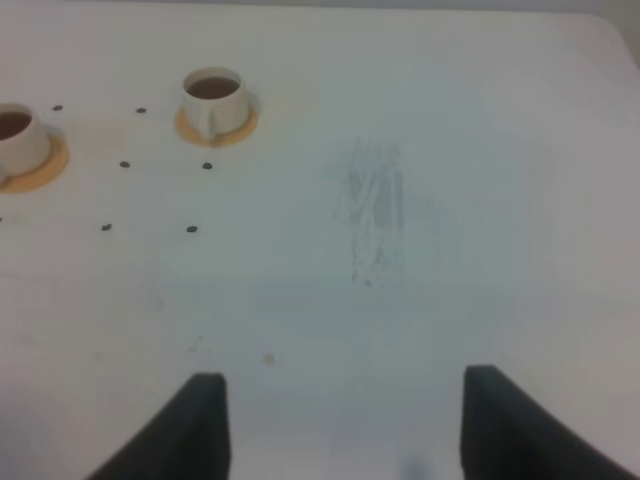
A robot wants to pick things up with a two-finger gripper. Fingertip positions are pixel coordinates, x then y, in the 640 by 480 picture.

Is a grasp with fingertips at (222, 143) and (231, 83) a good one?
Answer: Yes

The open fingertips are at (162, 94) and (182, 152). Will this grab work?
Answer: No

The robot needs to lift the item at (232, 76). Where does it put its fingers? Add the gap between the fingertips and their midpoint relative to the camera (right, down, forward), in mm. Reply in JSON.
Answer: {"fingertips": [[163, 117], [260, 94]], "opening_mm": 89, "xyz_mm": [-97, -121, 547]}

